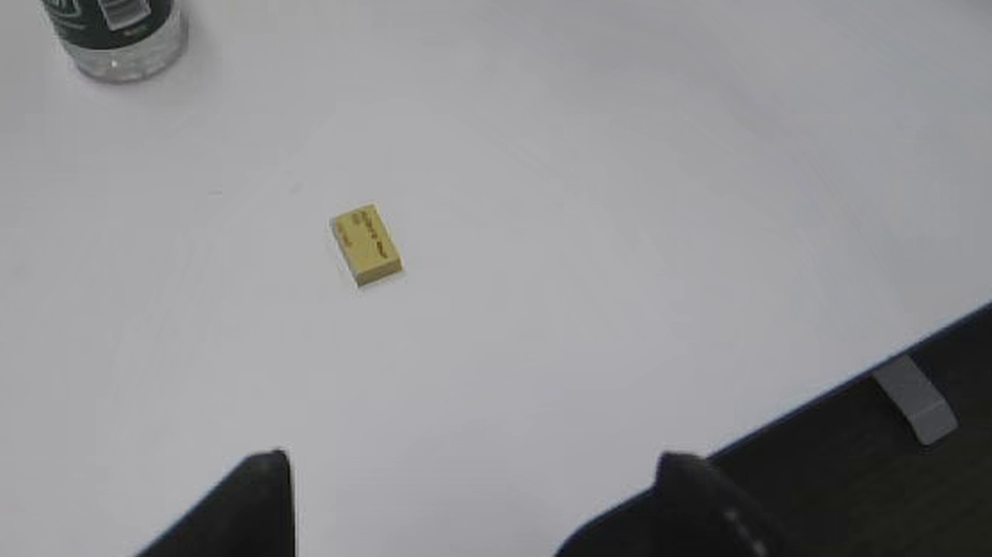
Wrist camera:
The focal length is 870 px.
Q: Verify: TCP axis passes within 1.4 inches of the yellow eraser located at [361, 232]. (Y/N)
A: N
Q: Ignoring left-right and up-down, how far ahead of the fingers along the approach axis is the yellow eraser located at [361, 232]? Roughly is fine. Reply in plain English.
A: To be level with the yellow eraser located at [361, 232], the gripper must still advance 10 inches.
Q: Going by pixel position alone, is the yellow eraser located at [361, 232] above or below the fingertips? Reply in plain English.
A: The yellow eraser located at [361, 232] appears above the fingertips in the image.
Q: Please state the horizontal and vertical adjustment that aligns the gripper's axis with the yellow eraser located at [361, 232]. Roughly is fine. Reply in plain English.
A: To center the yellow eraser located at [361, 232] on the tool axis, the gripper moves 2 inches left and 2 inches down.
